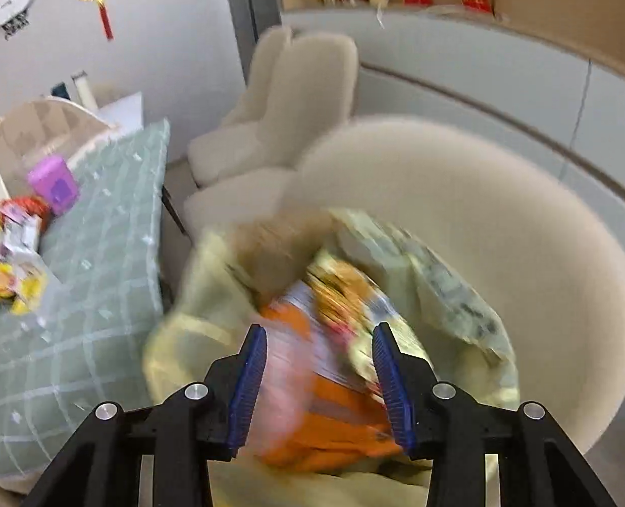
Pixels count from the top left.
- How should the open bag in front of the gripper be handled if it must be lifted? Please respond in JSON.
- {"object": "open bag", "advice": ["Grasp the gathered rim rather than a single thin edge.", "Lift slowly and keep the opening upright so that the contents do not spill.", "Avoid pulling sharply, as the thin material may tear."]}
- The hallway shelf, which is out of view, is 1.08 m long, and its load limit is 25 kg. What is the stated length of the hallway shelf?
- It is 1.08 m.
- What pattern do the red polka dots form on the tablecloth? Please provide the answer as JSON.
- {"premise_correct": false, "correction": "The tablecloth has no red polka dots; it is greyish green with a pattern of pale crossing lines."}
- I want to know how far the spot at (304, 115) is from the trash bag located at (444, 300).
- 77.2 cm.
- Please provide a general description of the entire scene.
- The image shows an indoor area with pale upholstered chairs beside a table covered with a greyish-green cloth, on which a purple container and several other items rest. In the foreground, a two-fingered black gripper with blue pads is positioned before an open, pale yellowish bag holding orange and multicoloured packaging. Light-coloured panels line the wall behind the chairs.
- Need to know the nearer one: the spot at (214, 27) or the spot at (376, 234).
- The spot at (376, 234).
